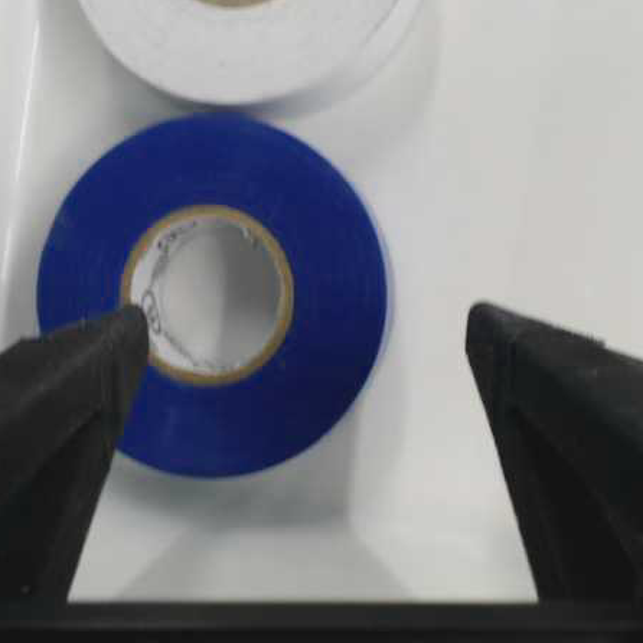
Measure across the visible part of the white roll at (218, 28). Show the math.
Actual size: about 6.6 cm
Edges: (92, 28), (407, 28)
Apparent size = 407 - 92 = 315 px
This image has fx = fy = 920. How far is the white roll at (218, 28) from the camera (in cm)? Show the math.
Distance from the camera = focal length * actual size / apparent size = 920 * 6.6 / 315 = 19.3 cm
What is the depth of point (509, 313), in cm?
15.1
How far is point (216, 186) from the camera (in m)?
0.19
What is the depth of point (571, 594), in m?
0.12
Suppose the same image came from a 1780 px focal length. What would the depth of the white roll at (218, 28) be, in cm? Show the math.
Distance from the camera = focal length * actual size / apparent size = 1780 * 6.6 / 315 = 37.3 cm
